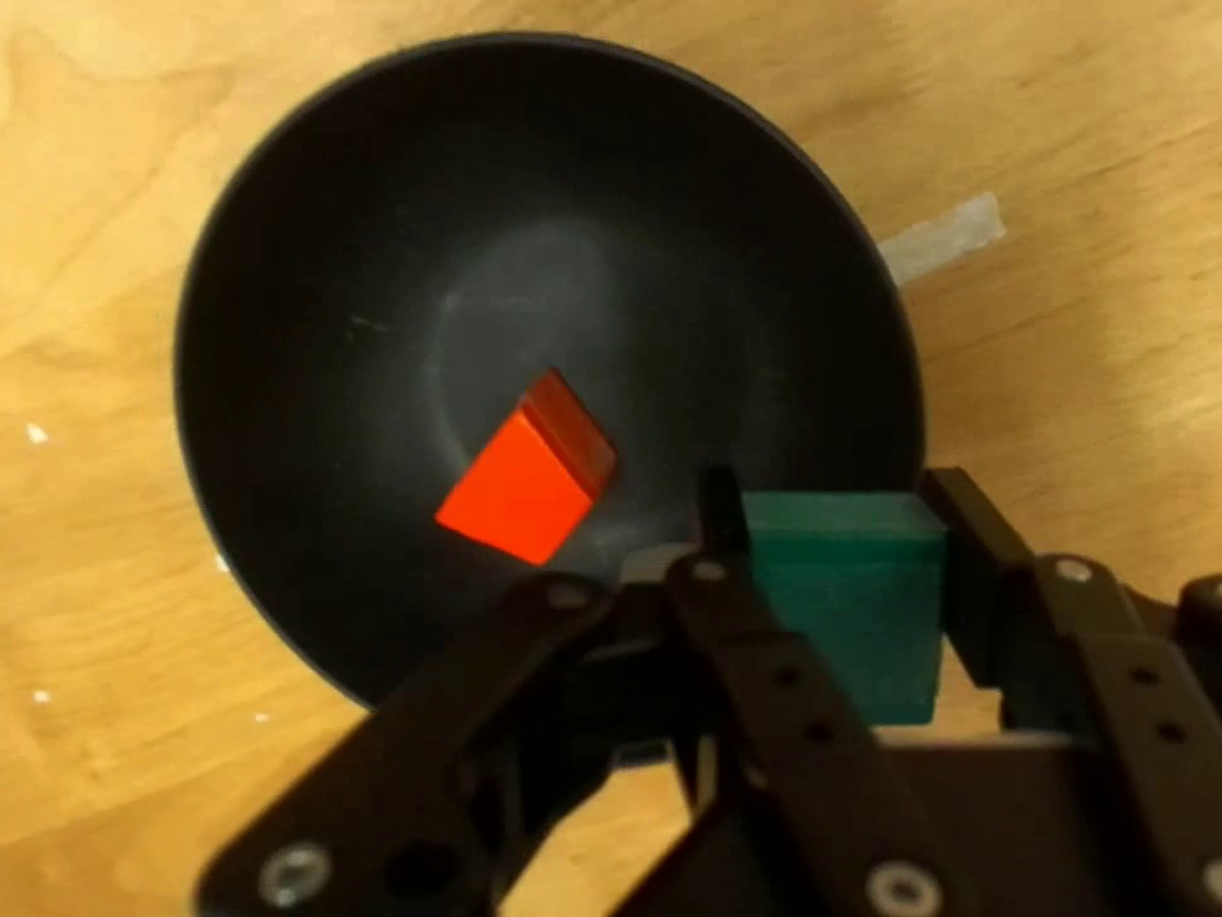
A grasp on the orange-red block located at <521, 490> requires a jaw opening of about 3.2 cm.
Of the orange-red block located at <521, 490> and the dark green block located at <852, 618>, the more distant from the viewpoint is the orange-red block.
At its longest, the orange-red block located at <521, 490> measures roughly 4.7 cm.
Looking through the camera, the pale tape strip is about 24.7 cm away.
